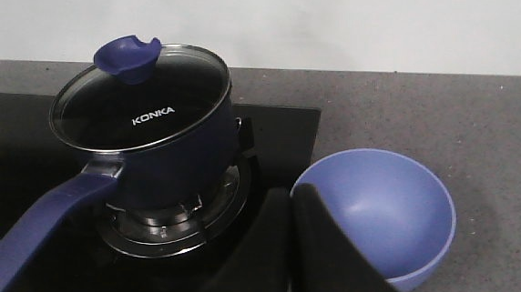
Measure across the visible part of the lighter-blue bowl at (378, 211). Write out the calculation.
Physical size ≈ 14.7 cm
Opposite edges: (330, 154), (443, 256)
Apparent size = sqrt((443 - 330)^2 + (256 - 154)^2) = 152 px
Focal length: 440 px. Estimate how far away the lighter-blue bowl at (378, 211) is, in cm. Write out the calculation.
Distance = focal length * physical size / apparent size = 440 * 14.7 / 152 = 42.6 cm
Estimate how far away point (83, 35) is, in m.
0.75
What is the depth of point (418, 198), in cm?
43.5
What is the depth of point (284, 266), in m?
0.08
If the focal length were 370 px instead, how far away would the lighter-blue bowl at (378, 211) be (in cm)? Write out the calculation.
Distance = focal length * physical size / apparent size = 370 * 14.7 / 152 = 35.8 cm
